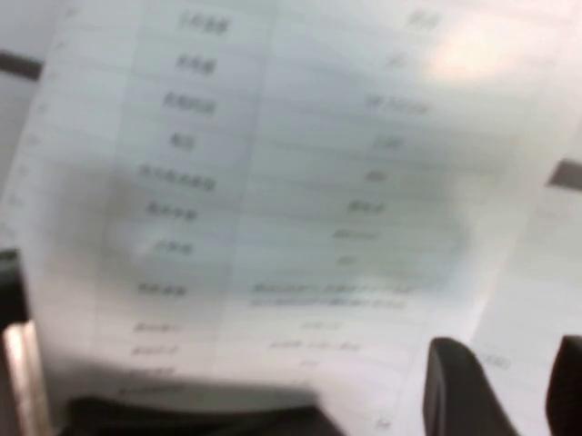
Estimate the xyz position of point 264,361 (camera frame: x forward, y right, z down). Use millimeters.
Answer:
(159, -7, 38)

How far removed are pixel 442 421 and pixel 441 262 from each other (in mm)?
67

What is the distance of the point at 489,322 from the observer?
159 mm

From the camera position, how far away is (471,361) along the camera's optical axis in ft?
0.337

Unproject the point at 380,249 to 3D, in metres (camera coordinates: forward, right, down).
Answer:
(0.149, 0.025, 0.005)

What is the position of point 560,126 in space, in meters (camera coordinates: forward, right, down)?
(0.153, 0.075, -0.029)

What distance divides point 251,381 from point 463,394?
8.1cm

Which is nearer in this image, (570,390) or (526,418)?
(570,390)

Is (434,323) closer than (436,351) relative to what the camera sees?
No

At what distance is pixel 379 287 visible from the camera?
0.150 meters

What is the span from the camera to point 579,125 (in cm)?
15.3

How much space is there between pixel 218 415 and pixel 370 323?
0.050 metres

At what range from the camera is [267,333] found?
0.158 meters

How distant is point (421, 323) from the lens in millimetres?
150

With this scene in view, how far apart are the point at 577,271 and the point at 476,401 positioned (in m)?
0.081

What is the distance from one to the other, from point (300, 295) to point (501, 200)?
0.200 feet

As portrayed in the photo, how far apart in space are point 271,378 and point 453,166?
78mm

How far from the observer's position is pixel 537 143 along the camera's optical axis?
0.503ft

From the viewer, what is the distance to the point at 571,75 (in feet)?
0.497

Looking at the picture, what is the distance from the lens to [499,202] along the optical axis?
0.497ft

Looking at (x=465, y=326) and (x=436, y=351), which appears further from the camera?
(x=465, y=326)
